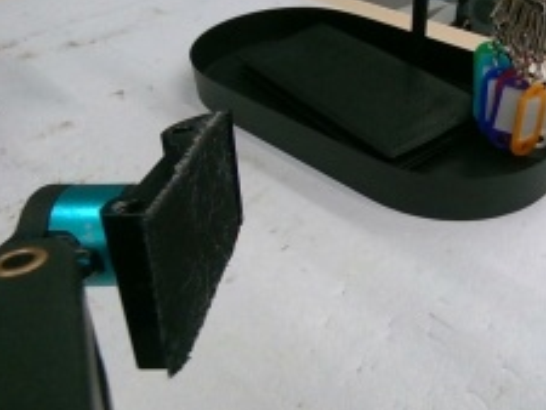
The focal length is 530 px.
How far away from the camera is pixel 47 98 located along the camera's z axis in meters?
0.435

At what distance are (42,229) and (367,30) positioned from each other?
39.1 centimetres

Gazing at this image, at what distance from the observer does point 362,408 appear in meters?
0.208

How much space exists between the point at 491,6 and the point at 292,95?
1.353 m

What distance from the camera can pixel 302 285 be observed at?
259 mm

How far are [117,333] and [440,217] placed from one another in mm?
169

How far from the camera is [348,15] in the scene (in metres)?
0.440

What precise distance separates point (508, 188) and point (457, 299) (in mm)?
70

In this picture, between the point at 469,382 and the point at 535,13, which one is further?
the point at 535,13

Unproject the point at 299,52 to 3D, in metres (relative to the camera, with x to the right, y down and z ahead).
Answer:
(0.022, -0.122, 0.418)

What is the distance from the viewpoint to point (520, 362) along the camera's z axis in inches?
8.31

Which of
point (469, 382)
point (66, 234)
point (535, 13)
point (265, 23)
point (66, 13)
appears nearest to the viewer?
point (66, 234)

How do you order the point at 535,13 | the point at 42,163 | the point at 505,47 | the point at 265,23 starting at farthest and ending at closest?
1. the point at 265,23
2. the point at 42,163
3. the point at 505,47
4. the point at 535,13

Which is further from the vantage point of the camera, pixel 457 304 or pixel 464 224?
pixel 464 224

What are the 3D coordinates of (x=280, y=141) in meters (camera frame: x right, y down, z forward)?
(0.006, -0.041, 0.344)

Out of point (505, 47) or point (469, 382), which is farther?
point (505, 47)

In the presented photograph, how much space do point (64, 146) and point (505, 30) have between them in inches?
11.56

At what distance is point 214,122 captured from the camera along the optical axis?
0.102 meters

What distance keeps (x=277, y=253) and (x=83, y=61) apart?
11.87 inches

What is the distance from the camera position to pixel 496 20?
29.3 centimetres

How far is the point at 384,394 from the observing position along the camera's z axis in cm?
21.1

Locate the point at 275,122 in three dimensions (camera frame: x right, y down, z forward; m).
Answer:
(0.003, -0.052, 0.336)

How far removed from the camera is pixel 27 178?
353 millimetres
